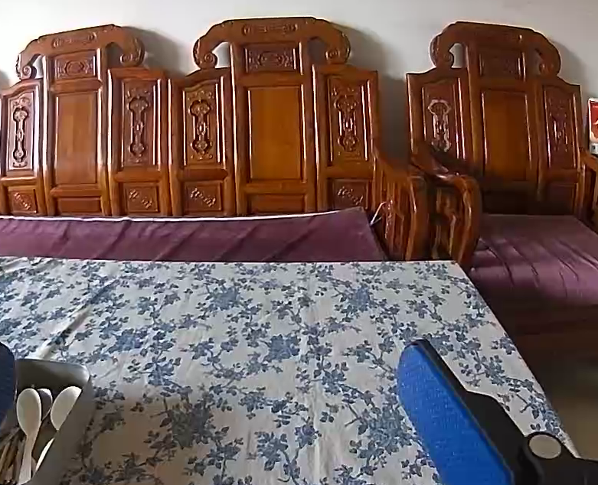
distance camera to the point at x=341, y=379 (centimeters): 60
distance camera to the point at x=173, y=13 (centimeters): 145
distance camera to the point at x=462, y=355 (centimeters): 64
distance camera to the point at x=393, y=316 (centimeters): 75
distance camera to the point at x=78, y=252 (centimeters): 122
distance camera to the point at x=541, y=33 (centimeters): 145
